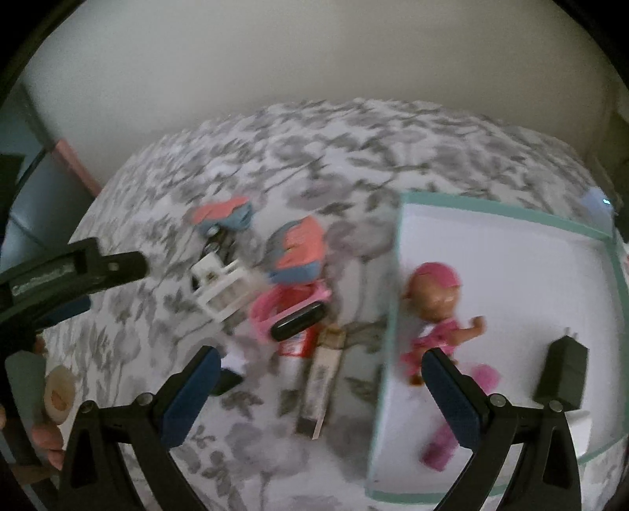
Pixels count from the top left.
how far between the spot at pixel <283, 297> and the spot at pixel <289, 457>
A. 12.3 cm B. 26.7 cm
A
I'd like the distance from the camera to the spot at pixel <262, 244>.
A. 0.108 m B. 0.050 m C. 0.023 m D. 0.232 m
D
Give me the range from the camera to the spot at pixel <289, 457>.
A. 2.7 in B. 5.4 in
B
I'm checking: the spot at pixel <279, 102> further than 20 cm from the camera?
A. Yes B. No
A
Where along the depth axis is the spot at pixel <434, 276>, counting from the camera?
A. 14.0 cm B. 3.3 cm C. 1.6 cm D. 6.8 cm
A
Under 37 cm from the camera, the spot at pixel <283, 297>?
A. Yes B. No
A
